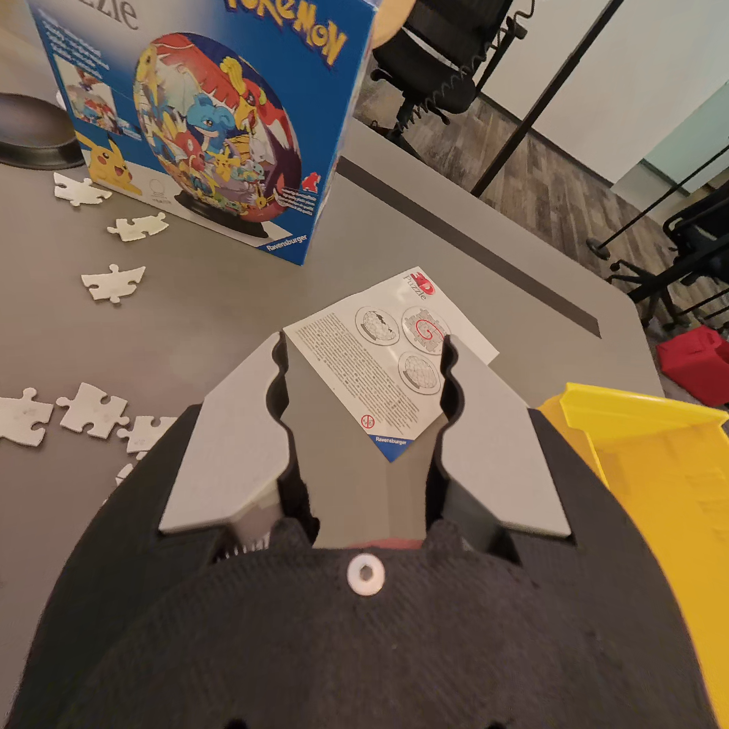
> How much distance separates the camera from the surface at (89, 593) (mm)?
Estimated at 50 mm.
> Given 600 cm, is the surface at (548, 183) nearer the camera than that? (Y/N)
Y.
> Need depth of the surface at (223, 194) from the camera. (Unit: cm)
Roughly 26.3 cm.
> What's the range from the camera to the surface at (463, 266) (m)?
0.433 m.
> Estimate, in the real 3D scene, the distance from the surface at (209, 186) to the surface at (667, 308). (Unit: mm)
3221 mm
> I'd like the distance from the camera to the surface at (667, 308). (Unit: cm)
It's 233.7 cm away.
